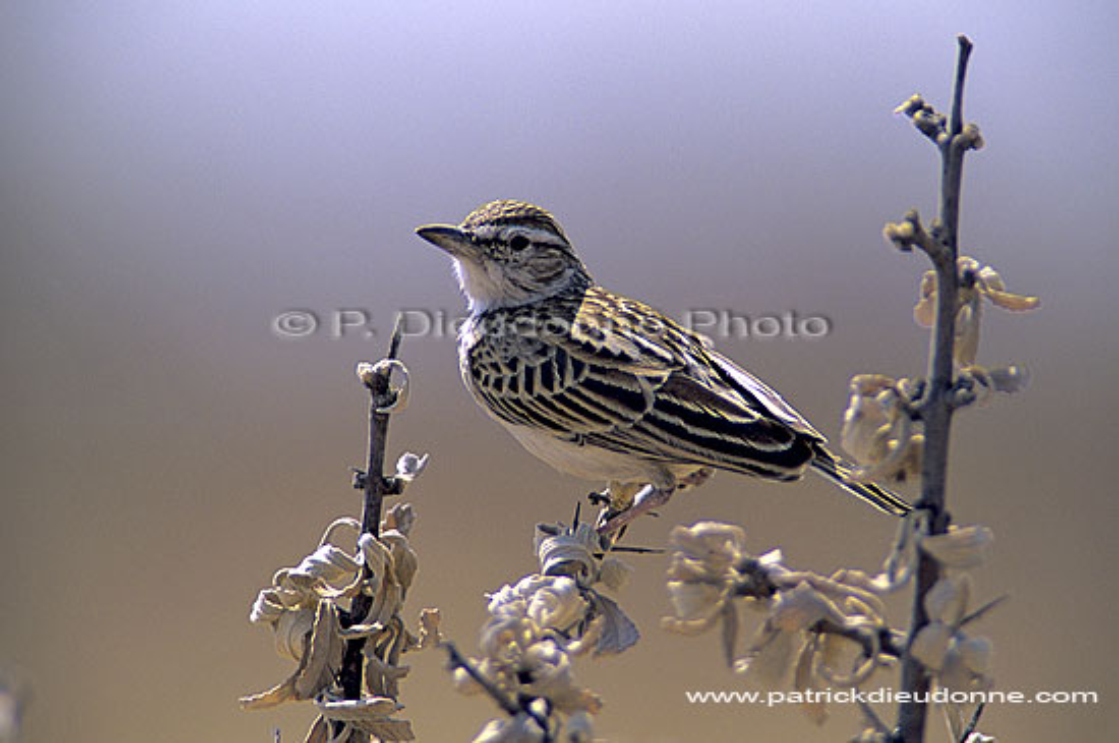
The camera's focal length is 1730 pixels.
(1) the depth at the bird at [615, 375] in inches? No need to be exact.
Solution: 17
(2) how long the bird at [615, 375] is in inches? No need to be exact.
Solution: 5
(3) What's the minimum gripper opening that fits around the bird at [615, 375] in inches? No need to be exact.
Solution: 2
